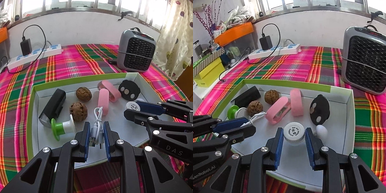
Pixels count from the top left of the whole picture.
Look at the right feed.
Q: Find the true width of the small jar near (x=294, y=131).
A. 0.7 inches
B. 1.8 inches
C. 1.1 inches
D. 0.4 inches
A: C.
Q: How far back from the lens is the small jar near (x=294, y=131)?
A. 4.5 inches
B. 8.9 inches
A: A.
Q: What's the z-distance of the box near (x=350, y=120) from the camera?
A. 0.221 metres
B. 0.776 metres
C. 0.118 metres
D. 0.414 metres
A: C.
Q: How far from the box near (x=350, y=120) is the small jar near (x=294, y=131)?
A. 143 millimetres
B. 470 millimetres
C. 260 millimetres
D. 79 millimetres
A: D.
